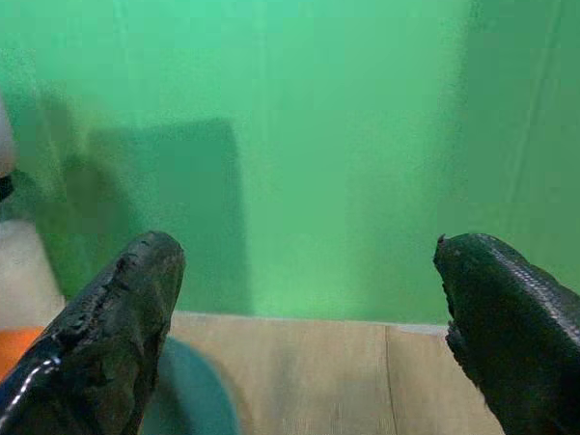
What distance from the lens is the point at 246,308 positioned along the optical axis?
1.203ft

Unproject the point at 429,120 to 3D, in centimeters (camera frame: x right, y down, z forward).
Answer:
(9.8, -6.8, 27.4)

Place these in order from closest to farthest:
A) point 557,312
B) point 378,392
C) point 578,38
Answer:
point 557,312 → point 578,38 → point 378,392

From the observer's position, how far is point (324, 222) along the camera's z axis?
0.318m

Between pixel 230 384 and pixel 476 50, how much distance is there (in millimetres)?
293

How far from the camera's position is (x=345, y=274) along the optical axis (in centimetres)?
33.7

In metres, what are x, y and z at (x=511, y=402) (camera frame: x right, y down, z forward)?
(0.040, 0.034, 0.071)

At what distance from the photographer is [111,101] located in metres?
0.292

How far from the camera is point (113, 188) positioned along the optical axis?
32.6 cm

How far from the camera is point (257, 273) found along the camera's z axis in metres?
0.348

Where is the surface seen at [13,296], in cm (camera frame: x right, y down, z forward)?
(-22.1, 6.3, 30.6)

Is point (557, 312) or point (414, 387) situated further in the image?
point (414, 387)

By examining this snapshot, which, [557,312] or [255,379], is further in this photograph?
[255,379]

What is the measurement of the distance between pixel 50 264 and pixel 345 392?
283mm

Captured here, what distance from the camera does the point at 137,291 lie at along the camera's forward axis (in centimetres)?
7.2

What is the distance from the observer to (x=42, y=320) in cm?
33.3

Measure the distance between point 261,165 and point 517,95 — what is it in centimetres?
18.4

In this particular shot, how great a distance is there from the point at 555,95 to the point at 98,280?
0.295 m

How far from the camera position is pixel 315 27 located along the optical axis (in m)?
0.253

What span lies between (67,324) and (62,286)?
376mm

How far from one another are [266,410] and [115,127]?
0.793 ft

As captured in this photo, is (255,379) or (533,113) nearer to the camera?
(533,113)

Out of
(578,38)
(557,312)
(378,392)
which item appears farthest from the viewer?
(378,392)
